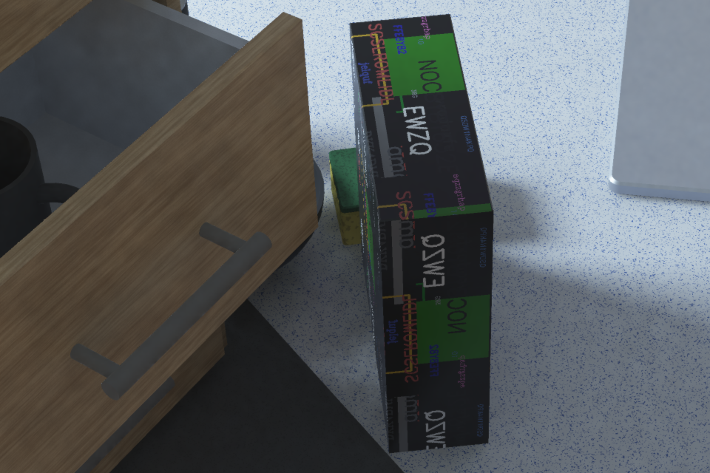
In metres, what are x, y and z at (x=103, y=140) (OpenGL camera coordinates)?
(-0.150, 0.057, -1.036)

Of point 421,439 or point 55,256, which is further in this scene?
point 421,439

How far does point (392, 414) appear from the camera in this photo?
1057mm

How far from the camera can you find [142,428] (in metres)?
1.077

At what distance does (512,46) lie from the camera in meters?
1.366

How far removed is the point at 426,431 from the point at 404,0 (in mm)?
464

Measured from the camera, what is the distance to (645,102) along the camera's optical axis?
1.294m

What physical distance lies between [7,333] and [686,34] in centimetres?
74.0

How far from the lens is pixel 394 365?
1025 mm

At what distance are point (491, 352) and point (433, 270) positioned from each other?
0.605ft

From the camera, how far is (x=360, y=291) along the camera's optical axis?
1184 mm

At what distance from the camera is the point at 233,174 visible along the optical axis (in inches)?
34.56

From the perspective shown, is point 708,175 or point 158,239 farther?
point 708,175

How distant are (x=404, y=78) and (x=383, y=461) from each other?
0.239m

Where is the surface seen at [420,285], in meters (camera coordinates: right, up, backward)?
(0.037, -0.028, -0.979)

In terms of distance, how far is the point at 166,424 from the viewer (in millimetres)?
1106

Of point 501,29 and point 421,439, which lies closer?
point 421,439
